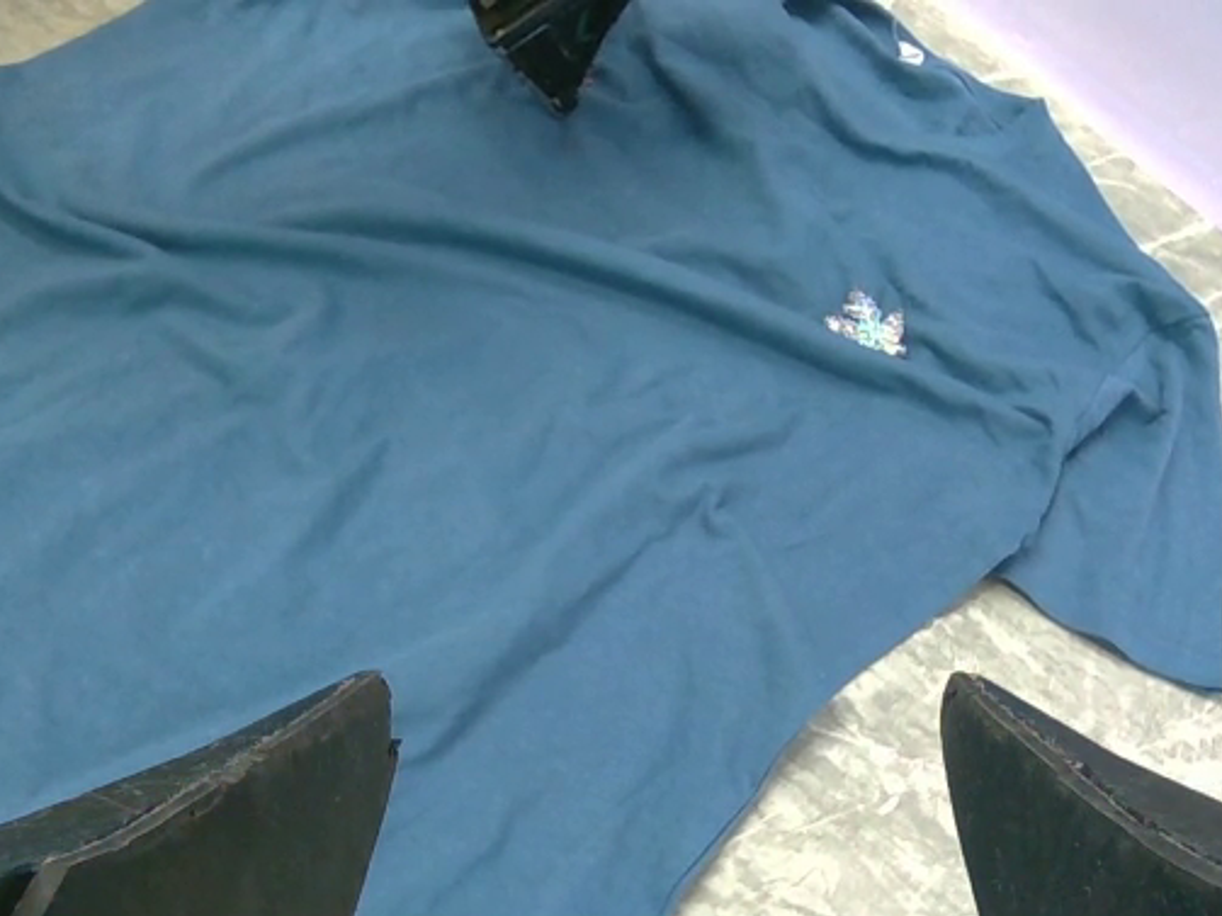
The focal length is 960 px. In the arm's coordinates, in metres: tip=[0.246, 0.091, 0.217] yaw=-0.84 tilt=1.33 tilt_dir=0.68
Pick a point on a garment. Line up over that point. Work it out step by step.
Garment: at (331, 363)
Spot straight below the gripper: (570, 885)
Gap right in the picture ≈ -0.113 m
Gap up in the picture ≈ 0.205 m
Picture right, in the arm's axes = (cos(yaw), sin(yaw)) = (cos(-0.84), sin(-0.84)) = (0.667, -0.745)
Picture up, in the arm's axes = (-sin(yaw), cos(yaw)) = (0.745, 0.667)
Move = gap right × picture right + gap up × picture up = -0.113 × (0.667, -0.745) + 0.205 × (0.745, 0.667) = (0.077, 0.221) m
Goal = tip + move = (0.246, 0.091) + (0.077, 0.221) = (0.323, 0.312) m
Distance to move = √(0.077² + 0.221²) = 0.234 m
Lined up before the move (within 0.02 m)? 0.234 ≥ 0.02, so no
